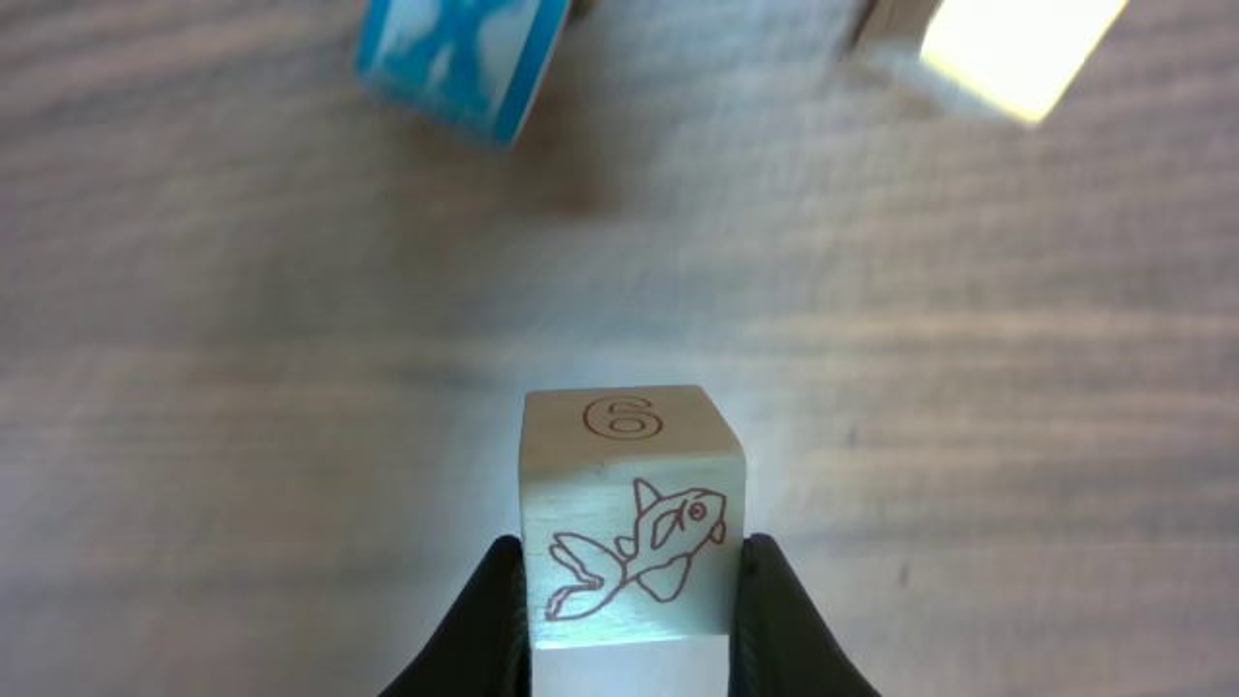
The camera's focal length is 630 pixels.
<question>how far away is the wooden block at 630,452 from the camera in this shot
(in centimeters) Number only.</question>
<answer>8.6</answer>
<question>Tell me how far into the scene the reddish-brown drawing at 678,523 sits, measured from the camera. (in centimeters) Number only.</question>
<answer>8.6</answer>
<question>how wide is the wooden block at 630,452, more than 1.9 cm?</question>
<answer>yes</answer>
